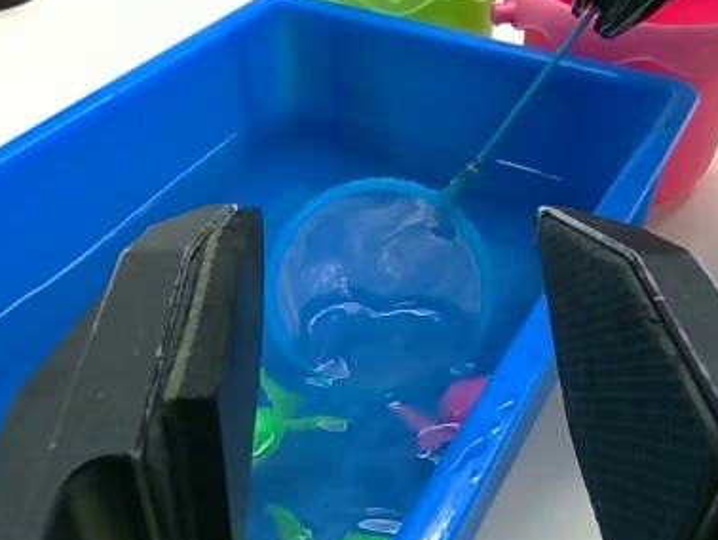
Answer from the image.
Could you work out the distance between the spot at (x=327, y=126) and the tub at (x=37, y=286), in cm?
That's roughly 15.5 centimetres.

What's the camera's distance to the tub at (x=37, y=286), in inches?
Its depth is about 10.9 inches.

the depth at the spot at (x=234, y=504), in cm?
The spot at (x=234, y=504) sits about 6.6 centimetres away.

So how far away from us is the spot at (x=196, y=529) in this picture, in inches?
Its depth is about 2.5 inches.

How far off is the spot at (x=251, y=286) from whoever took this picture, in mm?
Somewhere near 77 millimetres.

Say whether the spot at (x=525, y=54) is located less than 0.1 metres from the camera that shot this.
No.

